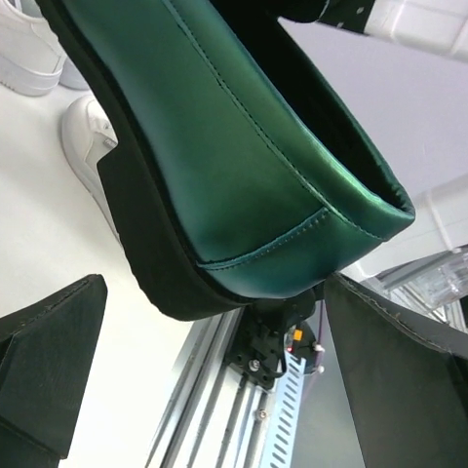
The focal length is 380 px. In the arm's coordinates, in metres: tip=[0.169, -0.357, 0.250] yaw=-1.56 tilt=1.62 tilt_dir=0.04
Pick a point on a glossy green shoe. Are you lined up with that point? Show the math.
Glossy green shoe: pixel (248, 187)
Spot straight below the gripper: (213, 283)
Offset right in the image ≈ -0.012 m (measured parallel to the ground, though from here the point appears right of the landing spot)
Offset up in the image ≈ 0.013 m
Image right, in the arm's axes = (cos(yaw), sin(yaw)) = (cos(-1.56), sin(-1.56)) = (0.011, -1.000)
Image up, in the arm's axes = (-sin(yaw), cos(yaw)) = (1.000, 0.011)
Move = offset right × image right + offset up × image up = -0.012 × (0.011, -1.000) + 0.013 × (1.000, 0.011) = (0.013, 0.012) m
New position = tip + move = (0.169, -0.357) + (0.013, 0.012) = (0.182, -0.345) m
Length of the move = √(0.013² + 0.012²) = 0.018 m
Lined up (within 0.02 m)? 0.018 < 0.02, so yes
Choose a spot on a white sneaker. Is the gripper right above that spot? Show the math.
White sneaker: pixel (14, 44)
Spot straight below the gripper: (213, 283)
Offset right in the image ≈ -0.169 m
Offset up in the image ≈ 0.364 m
Image right, in the arm's axes = (cos(yaw), sin(yaw)) = (cos(-1.56), sin(-1.56)) = (0.011, -1.000)
Image up, in the arm's axes = (-sin(yaw), cos(yaw)) = (1.000, 0.011)
Move = offset right × image right + offset up × image up = -0.169 × (0.011, -1.000) + 0.364 × (1.000, 0.011) = (0.362, 0.173) m
New position = tip + move = (0.169, -0.357) + (0.362, 0.173) = (0.531, -0.184) m
Length of the move = √(0.362² + 0.173²) = 0.401 m
Lined up (within 0.02 m)? 0.401 ≥ 0.02, so no
